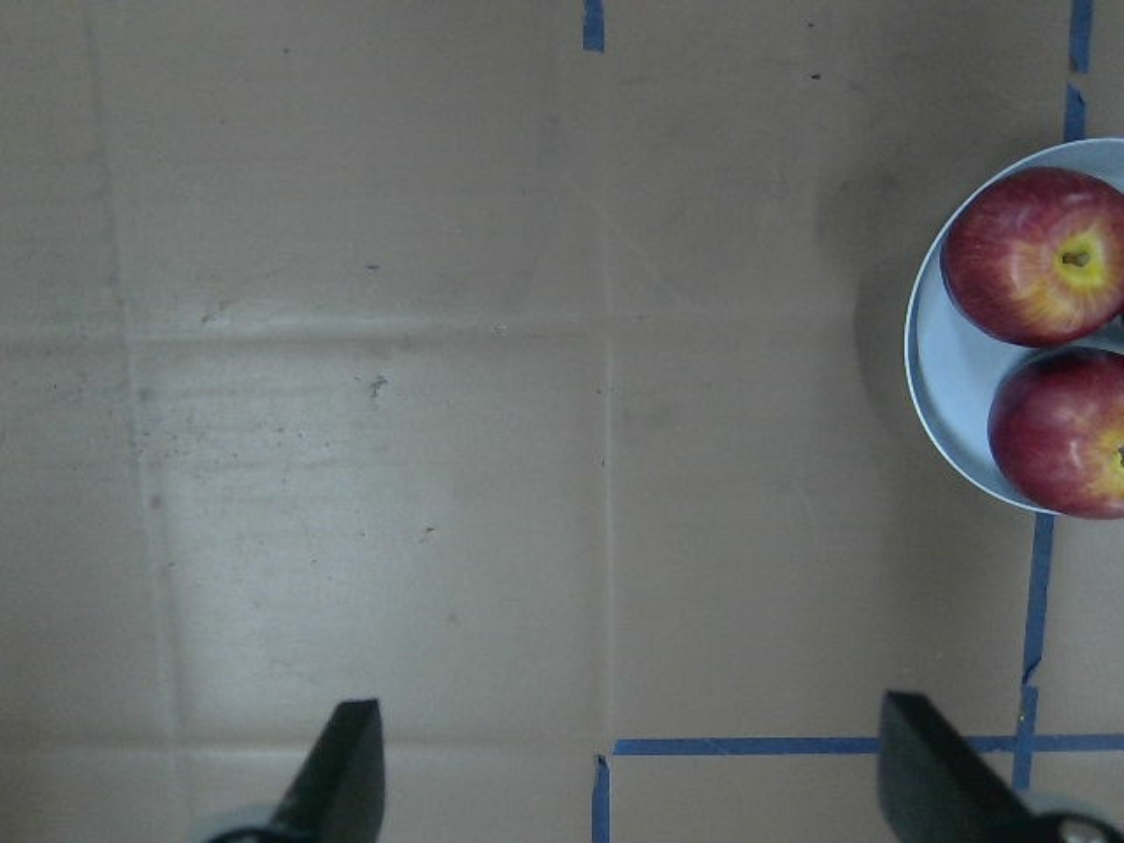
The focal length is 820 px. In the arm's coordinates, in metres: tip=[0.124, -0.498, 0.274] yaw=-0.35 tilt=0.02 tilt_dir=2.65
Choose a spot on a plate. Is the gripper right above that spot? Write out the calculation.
Plate: at (958, 367)
Where the gripper would land: (602, 482)
Offset right in the picture: about 0.177 m
Offset up in the picture: about 0.057 m
Picture right, in the arm's axes = (cos(yaw), sin(yaw)) = (cos(-0.35), sin(-0.35)) = (0.939, -0.343)
Picture up, in the arm's axes = (-sin(yaw), cos(yaw)) = (0.343, 0.939)
Move = offset right * picture right + offset up * picture up = 0.177 * (0.939, -0.343) + 0.057 * (0.343, 0.939) = (0.186, -0.007) m
Goal = tip + move = (0.124, -0.498) + (0.186, -0.007) = (0.310, -0.505) m
Distance to move = sqrt(0.186^2 + (-0.007)^2) = 0.186 m
Lined up (within 0.02 m)? 0.186 >= 0.02, so no
